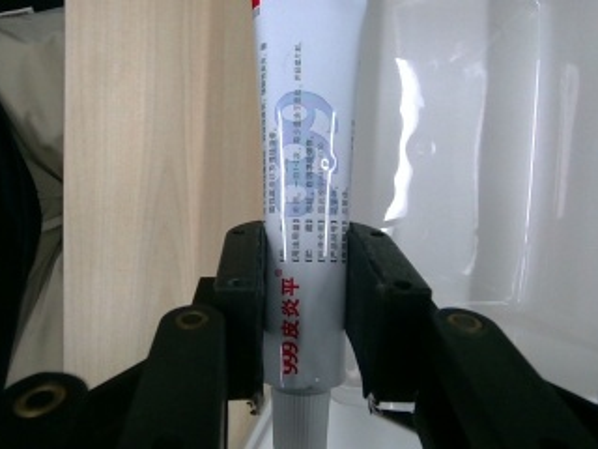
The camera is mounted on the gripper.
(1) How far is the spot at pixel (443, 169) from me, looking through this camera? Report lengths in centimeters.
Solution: Estimated at 28.7 cm.
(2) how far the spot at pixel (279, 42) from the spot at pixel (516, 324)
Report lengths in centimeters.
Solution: That's roughly 28.5 cm.
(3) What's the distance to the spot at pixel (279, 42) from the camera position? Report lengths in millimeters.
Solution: 84 mm.
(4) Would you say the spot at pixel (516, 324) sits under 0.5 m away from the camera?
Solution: Yes.
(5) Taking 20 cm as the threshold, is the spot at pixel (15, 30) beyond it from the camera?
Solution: Yes.
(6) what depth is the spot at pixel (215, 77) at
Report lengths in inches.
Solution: Close to 10.6 in.
